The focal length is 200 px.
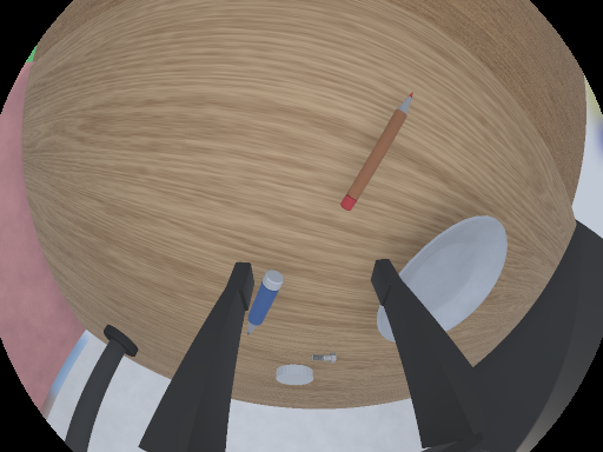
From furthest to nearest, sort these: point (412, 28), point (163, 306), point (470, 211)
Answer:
point (163, 306) → point (470, 211) → point (412, 28)

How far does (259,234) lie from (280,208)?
0.03 metres

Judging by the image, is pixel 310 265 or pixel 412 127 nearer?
pixel 412 127

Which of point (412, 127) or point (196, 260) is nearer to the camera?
point (412, 127)

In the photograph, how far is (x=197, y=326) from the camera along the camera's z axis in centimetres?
20.2

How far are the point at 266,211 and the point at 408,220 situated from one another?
0.11m

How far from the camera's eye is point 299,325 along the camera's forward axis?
0.19 metres

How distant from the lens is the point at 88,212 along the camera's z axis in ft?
0.44

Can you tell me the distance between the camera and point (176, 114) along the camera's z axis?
10.6 centimetres

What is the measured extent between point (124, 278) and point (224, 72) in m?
0.25

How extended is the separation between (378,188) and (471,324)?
321 mm

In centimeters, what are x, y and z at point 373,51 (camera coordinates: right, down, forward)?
(4.7, -11.4, 8.9)

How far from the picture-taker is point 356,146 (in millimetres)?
119

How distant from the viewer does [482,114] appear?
9.9cm

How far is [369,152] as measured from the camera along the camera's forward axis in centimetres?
12.0

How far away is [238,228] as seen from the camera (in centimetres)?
14.4

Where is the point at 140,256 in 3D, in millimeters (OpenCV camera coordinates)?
(-165, 31, 157)
